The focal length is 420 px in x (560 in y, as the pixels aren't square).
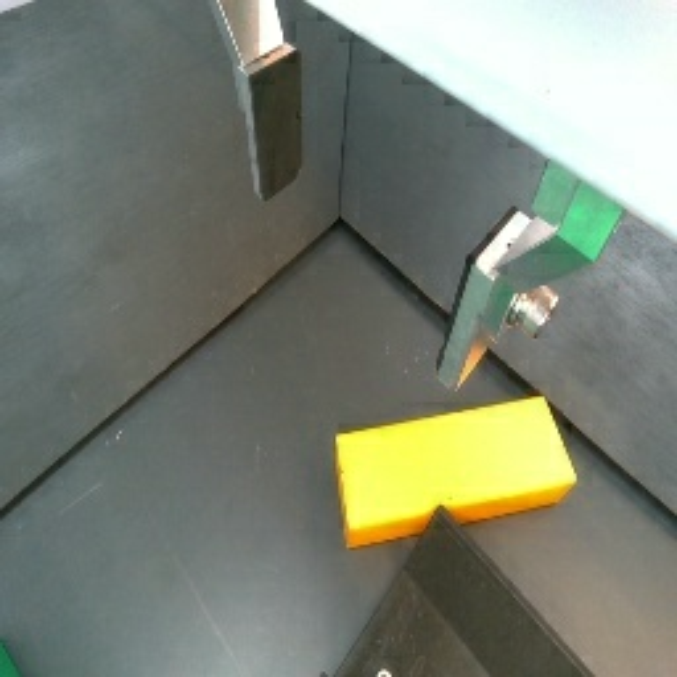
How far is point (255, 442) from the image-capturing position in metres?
0.309

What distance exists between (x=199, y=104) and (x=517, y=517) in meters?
0.336

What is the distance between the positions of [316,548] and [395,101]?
0.978ft

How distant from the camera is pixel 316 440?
31.0 centimetres

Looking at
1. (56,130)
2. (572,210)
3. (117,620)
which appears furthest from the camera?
(56,130)

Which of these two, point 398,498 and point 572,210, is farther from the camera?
point 398,498

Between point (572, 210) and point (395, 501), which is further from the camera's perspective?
point (395, 501)

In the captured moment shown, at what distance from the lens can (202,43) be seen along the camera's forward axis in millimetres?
332

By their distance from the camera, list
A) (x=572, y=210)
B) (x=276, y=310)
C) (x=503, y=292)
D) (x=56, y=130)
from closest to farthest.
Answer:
(x=572, y=210), (x=503, y=292), (x=56, y=130), (x=276, y=310)

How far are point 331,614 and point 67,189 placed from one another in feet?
0.921

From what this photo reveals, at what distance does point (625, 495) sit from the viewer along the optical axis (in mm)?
291

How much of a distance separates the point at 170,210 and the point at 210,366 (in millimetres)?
98

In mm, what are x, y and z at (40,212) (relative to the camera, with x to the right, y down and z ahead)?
(-198, -66, 281)

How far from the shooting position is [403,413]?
0.321 m

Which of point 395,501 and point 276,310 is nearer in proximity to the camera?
point 395,501

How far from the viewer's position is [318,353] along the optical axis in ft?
1.135

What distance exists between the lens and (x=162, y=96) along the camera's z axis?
31.8cm

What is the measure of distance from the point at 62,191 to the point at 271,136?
210mm

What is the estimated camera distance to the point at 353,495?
0.258m

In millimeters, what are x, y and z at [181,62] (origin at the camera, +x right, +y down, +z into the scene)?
(-118, -165, 324)

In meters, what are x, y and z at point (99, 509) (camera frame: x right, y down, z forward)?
(-0.160, 0.087, 0.285)

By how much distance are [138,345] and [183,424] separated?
0.058 meters

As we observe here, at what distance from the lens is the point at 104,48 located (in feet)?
0.973
